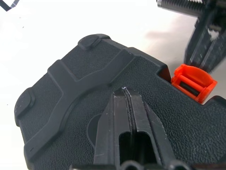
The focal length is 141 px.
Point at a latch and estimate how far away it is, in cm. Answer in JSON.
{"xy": [194, 83], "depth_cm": 10.4}
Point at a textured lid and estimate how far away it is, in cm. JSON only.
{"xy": [70, 88], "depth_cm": 12.6}
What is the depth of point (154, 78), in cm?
10.4
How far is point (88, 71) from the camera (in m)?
0.131
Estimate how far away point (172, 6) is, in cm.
14.1
